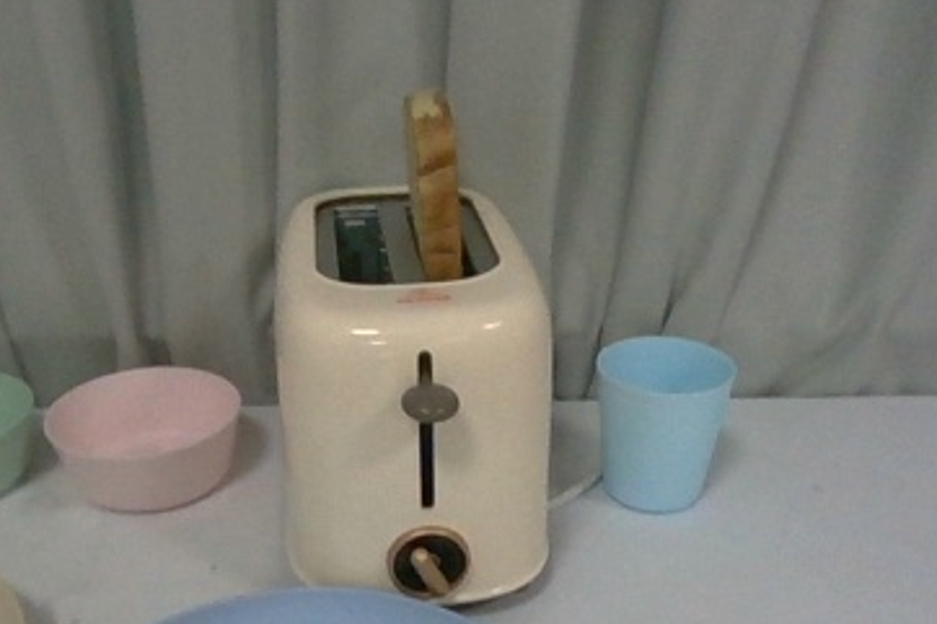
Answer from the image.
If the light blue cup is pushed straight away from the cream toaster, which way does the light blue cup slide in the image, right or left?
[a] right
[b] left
a

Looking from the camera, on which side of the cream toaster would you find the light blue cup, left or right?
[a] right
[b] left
a

